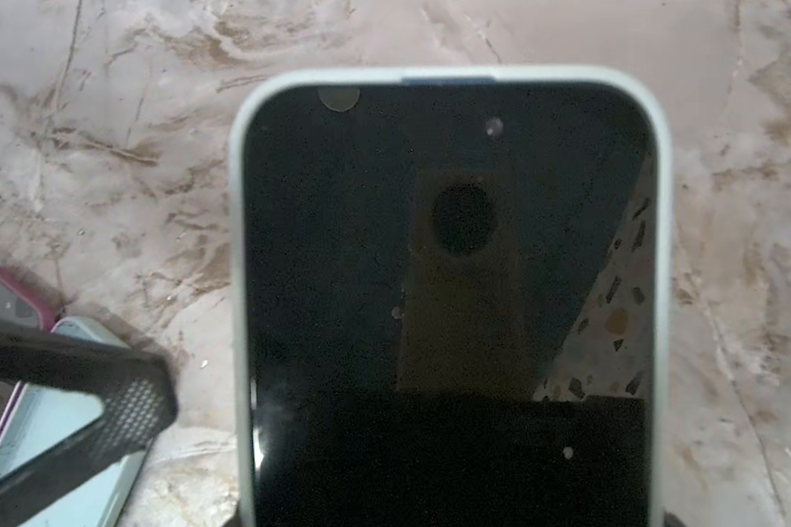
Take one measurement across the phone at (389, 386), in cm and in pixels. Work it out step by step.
Real span ~ 7.2 cm
Edge pixels: (237, 387), (664, 385)
Span in pixels = sqrt((664 - 237)**2 + (387 - 385)**2) = 427 px
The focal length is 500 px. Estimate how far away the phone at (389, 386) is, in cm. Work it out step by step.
Depth = focal length * real span / span in pixels = 500 * 7.2 / 427 = 8.4 cm
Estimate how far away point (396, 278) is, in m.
0.087
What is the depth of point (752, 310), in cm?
16.9
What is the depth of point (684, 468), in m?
0.167
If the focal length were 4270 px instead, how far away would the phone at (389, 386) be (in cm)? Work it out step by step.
Depth = focal length * real span / span in pixels = 4270 * 7.2 / 427 = 72.0 cm
